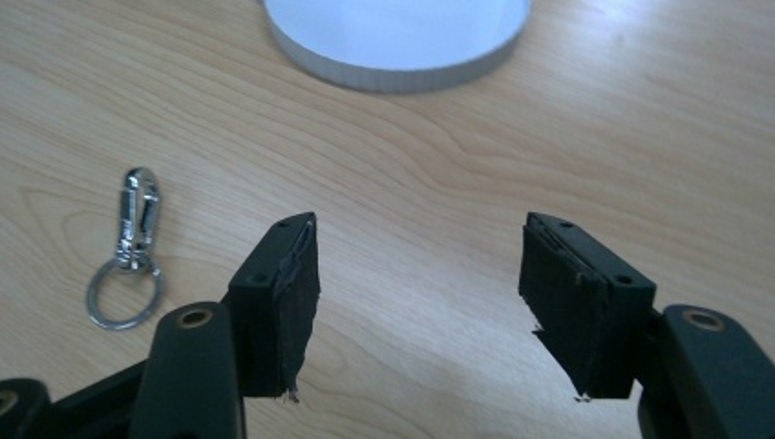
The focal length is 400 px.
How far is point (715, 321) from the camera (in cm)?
6.5
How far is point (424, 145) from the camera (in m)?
0.20
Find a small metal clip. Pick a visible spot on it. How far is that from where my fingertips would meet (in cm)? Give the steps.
Where the fingertips would meet: at (418, 242), depth ~ 11.2 cm
Small metal clip: at (132, 260), depth ~ 15.9 cm
Ahead = object depth - fingertip depth = 15.9 - 11.2 = 4.7 cm
Right of the fingertips ~ -11.1 cm
Down from the fingertips ~ 1.0 cm
Total distance = sqrt(ahead**2 + right**2 + down**2) = sqrt(4.7**2 + (-11.1)**2 + 1.0**2) = 12.1 cm
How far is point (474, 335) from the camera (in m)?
0.16
